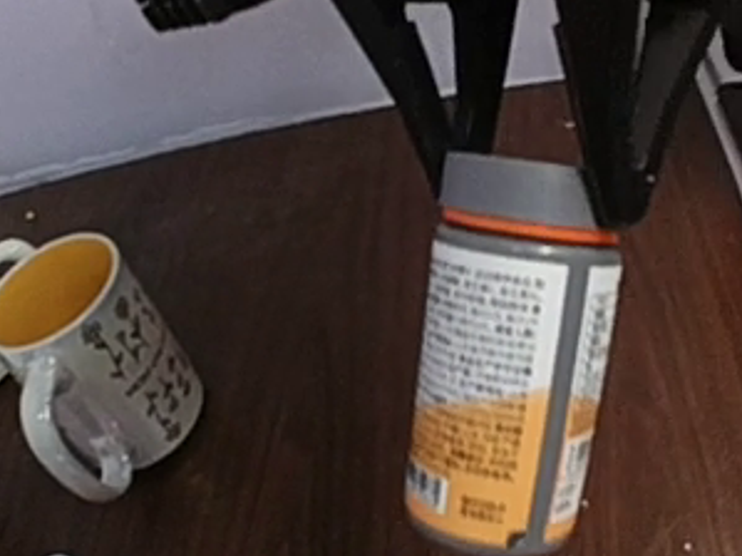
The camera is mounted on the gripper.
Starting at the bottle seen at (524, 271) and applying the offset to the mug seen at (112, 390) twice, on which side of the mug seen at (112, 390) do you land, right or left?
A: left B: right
A

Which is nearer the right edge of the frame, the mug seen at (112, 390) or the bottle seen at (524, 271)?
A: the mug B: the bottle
B

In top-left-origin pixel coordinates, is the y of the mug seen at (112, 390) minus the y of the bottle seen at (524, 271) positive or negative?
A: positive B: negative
A

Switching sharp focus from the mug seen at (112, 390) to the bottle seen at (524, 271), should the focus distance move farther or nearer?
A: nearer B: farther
A

